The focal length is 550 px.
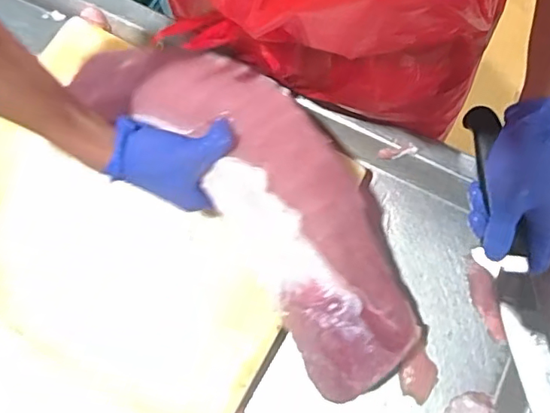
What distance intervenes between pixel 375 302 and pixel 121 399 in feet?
0.868

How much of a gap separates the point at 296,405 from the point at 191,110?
296mm

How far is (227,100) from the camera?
50.7 cm

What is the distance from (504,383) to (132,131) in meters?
0.413

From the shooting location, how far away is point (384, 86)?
0.465 meters

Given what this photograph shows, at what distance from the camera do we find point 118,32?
634 mm

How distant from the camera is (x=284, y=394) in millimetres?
551

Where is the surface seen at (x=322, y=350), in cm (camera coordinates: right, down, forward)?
(4.4, 11.7, 46.9)

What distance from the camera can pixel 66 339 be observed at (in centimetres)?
58.1

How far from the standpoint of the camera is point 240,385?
0.538 m

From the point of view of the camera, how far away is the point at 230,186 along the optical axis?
49.3 centimetres

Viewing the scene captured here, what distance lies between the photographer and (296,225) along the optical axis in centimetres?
47.1

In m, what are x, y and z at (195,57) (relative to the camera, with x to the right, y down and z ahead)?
(-0.071, -0.144, 0.526)

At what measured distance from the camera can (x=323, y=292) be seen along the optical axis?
466 mm

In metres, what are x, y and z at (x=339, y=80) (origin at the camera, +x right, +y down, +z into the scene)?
(0.061, -0.115, 0.478)
